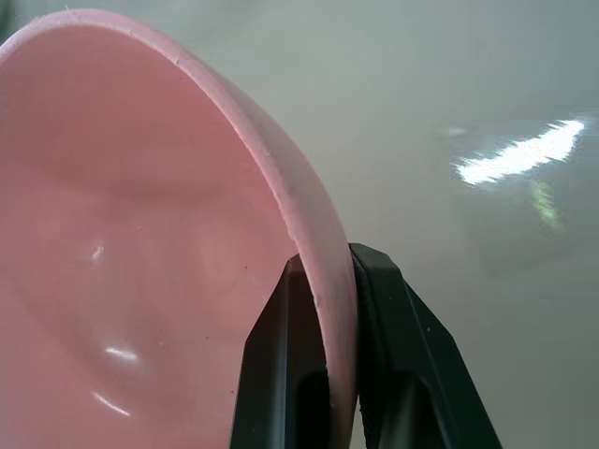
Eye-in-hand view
Tell me the distance from the viewpoint to pixel (348, 417). Reply in plain English.
=> The camera is separated from pixel (348, 417) by 61 mm.
depth of pixel (244, 245)
Reply in plain English.
=> In this image, the depth of pixel (244, 245) is roughly 131 mm.
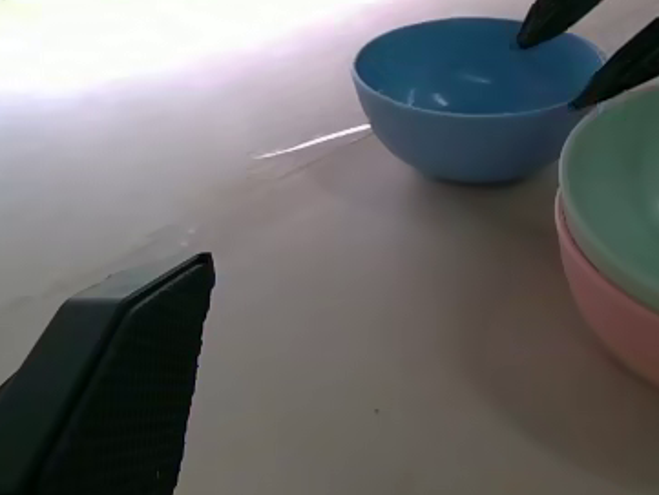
Tell me the distance from the viewpoint to pixel (41, 214). Reply in plain English.
=> The camera is separated from pixel (41, 214) by 382 mm.
depth of pixel (252, 46)
Reply in plain English.
=> In this image, the depth of pixel (252, 46) is roughly 547 mm.
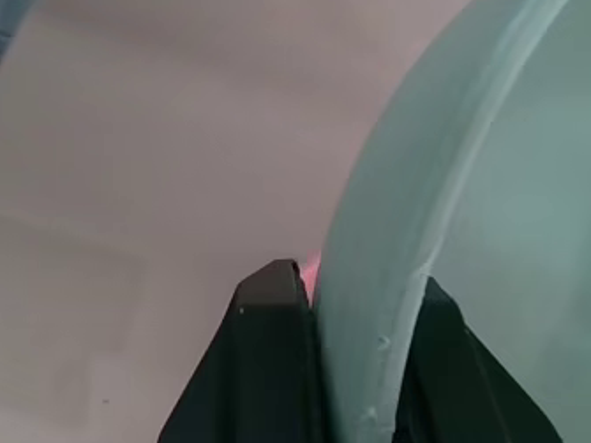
Tell me the distance from the viewpoint to pixel (404, 315). Reply in plain English.
=> The camera is separated from pixel (404, 315) by 61 mm.
depth of pixel (175, 420)
Reply in plain English.
=> In this image, the depth of pixel (175, 420) is roughly 64 mm.
